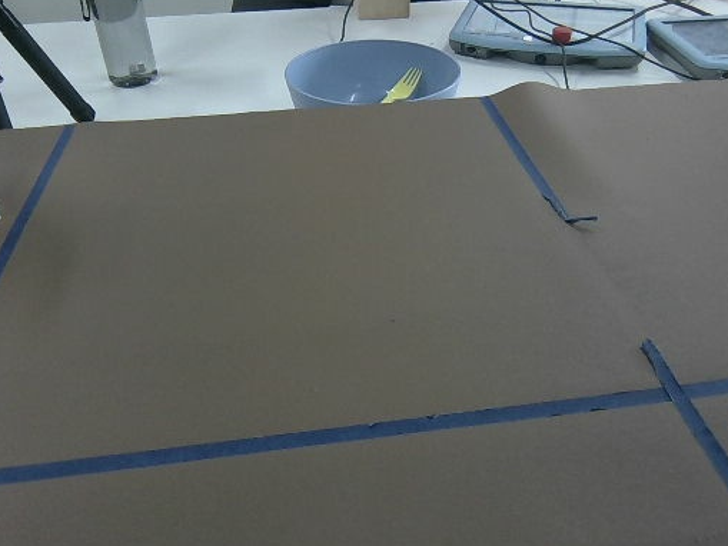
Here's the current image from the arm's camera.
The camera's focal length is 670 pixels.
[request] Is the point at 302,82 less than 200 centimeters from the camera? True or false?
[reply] true
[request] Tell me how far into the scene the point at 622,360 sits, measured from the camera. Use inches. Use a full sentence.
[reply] The point at 622,360 appears at a camera distance of 14.8 inches.
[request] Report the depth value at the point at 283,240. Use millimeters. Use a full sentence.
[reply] Relative to the camera, the point at 283,240 sits at a depth of 479 millimeters.
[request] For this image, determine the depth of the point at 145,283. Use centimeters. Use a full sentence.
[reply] From the viewpoint of this photo, the point at 145,283 is 44.4 centimeters away.
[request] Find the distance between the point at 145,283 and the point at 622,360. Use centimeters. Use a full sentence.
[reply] distance from the point at 145,283 to the point at 622,360 is roughly 30.4 centimeters
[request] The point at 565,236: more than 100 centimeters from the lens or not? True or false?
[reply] false
